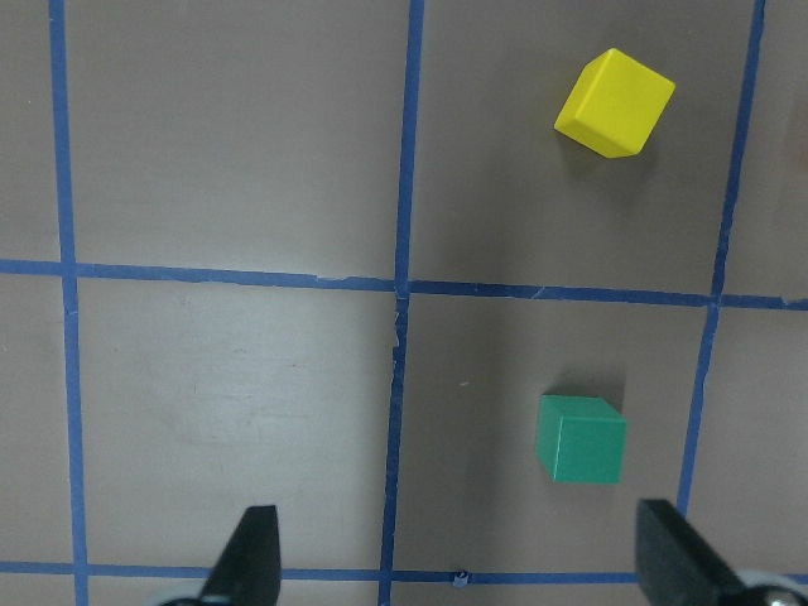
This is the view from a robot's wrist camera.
- fingers to the green cube near (582, 432) how far
(Unit: meters)
- 0.276 m.
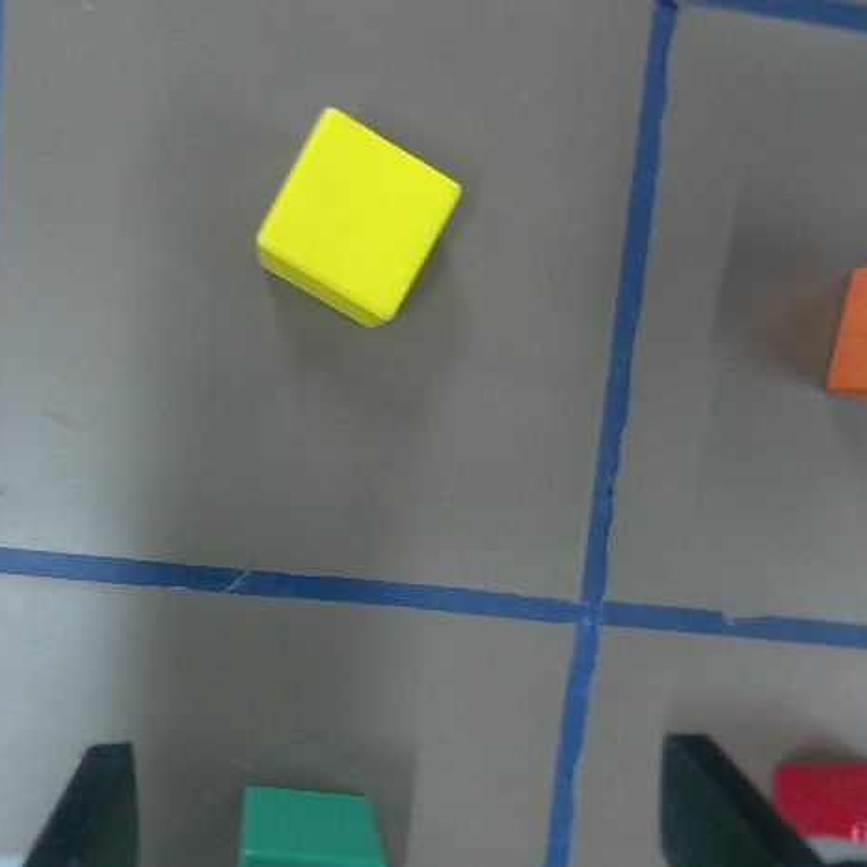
- fingers to the green cube near (309, 841) how far
(Unit: meters)
- 0.162 m.
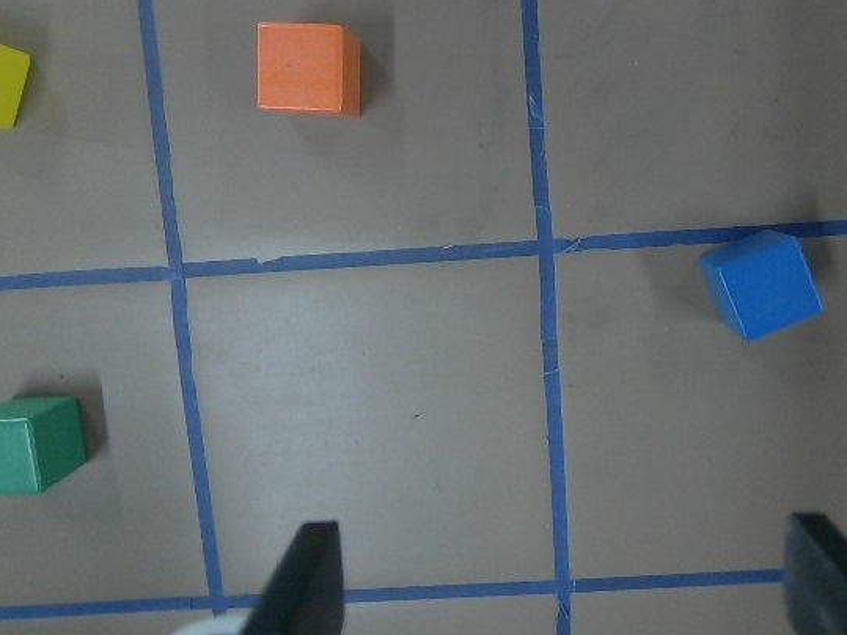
- fingers to the green cube near (41, 450) how far
(Unit: meters)
- 0.428 m.
